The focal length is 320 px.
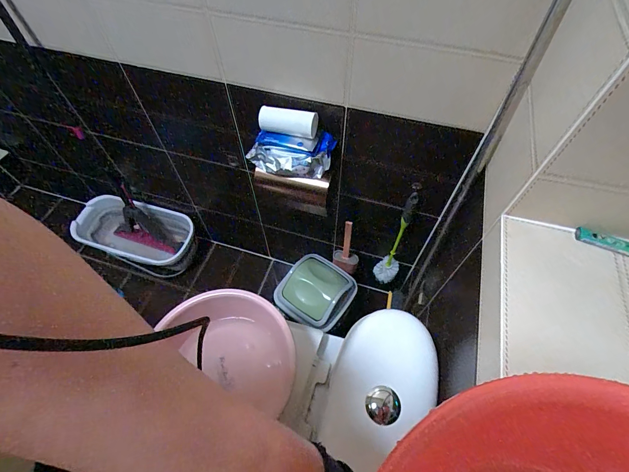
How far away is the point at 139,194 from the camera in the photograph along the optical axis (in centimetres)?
145.2

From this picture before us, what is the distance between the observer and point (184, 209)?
4.792 ft

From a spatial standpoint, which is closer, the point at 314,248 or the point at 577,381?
the point at 577,381

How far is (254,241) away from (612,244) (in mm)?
1326

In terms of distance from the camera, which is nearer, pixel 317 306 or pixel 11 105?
pixel 317 306

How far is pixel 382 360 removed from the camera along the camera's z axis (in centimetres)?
59.6

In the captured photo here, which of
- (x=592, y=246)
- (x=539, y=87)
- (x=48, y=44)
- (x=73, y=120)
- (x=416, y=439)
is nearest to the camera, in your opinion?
(x=416, y=439)

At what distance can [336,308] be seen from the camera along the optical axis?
1046 millimetres

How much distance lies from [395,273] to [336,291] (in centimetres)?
23.3

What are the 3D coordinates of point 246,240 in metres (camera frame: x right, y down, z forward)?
(-0.331, 0.020, 1.564)

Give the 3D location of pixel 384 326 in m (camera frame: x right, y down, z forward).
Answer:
(0.133, 0.172, 0.606)

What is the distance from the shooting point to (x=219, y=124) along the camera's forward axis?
100.0 centimetres

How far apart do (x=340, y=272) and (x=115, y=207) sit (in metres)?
1.117

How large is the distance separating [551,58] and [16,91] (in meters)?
1.633

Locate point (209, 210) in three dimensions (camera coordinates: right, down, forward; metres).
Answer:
(-0.474, -0.114, 1.449)

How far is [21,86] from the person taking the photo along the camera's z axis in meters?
1.156

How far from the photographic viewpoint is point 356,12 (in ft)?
1.766

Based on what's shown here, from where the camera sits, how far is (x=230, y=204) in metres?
1.424

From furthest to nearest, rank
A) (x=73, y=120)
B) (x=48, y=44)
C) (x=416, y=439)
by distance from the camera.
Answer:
(x=73, y=120), (x=48, y=44), (x=416, y=439)

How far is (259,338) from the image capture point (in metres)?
0.827

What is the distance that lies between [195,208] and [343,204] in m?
0.770

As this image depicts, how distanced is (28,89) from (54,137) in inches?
7.65
